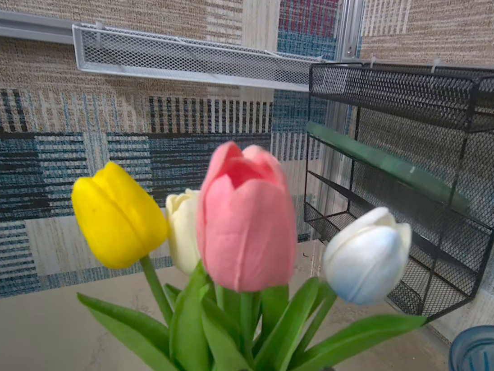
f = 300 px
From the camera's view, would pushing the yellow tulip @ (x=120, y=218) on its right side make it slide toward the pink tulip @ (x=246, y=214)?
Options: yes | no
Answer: no
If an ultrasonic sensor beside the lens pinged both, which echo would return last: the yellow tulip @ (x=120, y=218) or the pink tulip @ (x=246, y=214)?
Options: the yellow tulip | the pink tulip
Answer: the yellow tulip
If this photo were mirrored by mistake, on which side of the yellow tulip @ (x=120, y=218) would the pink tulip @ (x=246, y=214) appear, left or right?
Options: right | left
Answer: left
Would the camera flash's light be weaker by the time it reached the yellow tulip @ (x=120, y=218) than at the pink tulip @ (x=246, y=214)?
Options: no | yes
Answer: yes
